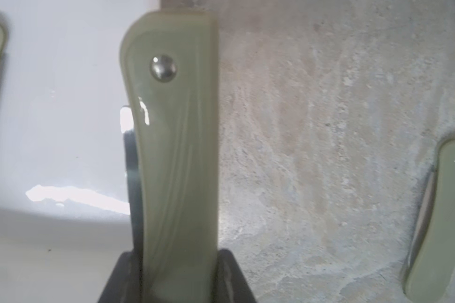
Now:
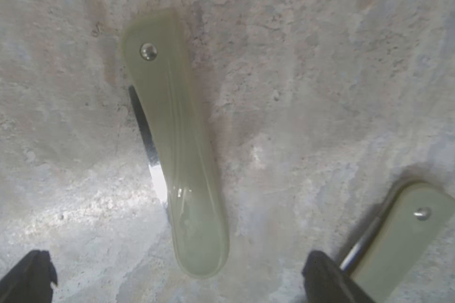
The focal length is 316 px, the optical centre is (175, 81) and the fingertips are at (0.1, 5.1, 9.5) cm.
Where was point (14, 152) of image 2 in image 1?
[337, 174]
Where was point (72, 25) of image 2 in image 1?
[412, 124]
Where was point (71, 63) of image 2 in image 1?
[400, 143]
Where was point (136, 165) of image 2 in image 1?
[403, 215]
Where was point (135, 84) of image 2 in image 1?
[440, 173]
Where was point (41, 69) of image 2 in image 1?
[382, 138]
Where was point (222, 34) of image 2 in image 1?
out of view
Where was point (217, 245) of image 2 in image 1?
[437, 288]
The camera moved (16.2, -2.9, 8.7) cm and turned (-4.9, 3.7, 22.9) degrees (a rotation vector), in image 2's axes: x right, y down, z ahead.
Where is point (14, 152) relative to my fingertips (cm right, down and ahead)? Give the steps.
Match in image 1: (337, 174)
Lens distortion: small
With the camera's turn undone = (337, 174) rotated by (4.9, -3.7, -22.9) degrees = (328, 81)
Disparity in x = 328 - 14 = 314 px
Pixels from centre = 328 - 175 = 153 px
Depth = (focal length · move right - pixels from centre · move ahead) / disparity = (316 · 16.2 - 153 · 8.7) / 314 = (5119.2 - 1331.1) / 314 = 3788.1 / 314 = 12.1 cm
Right of the camera ≈ -6.2 cm
Down from the camera ≈ 2.5 cm
Offset = (right, down, depth) - fingertips = (-6.2, 2.5, 12.1) - (0.1, 5.1, 9.5) = (-6.3, -2.6, 2.6) cm
If I closed now, would that point be between the fingertips? no
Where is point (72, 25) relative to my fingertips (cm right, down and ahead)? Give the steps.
Match in image 1: (412, 124)
Lens distortion: small
With the camera's turn undone = (412, 124) rotated by (4.9, -3.7, -22.9) degrees = (376, 9)
Disparity in x = 376 - 72 = 304 px
Pixels from centre = 376 - 175 = 201 px
Depth = (focal length · move right - pixels from centre · move ahead) / disparity = (316 · 16.2 - 201 · 8.7) / 304 = (5119.2 - 1748.7) / 304 = 3370.5 / 304 = 11.1 cm
Right of the camera ≈ -3.6 cm
Down from the camera ≈ -1.8 cm
Offset = (right, down, depth) - fingertips = (-3.6, -1.8, 11.1) - (0.1, 5.1, 9.5) = (-3.7, -6.9, 1.6) cm
If I closed now, would that point be between the fingertips? no
